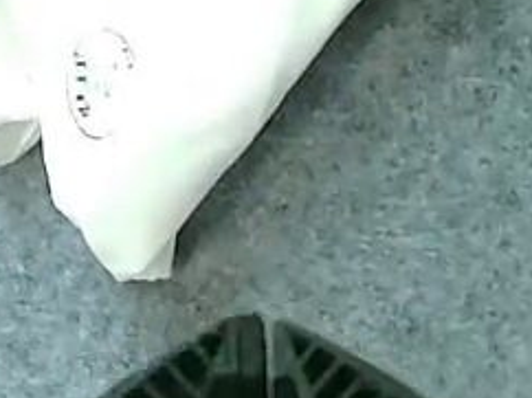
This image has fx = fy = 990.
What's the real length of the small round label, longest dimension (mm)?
Measured end to end, the small round label is approximately 24mm.

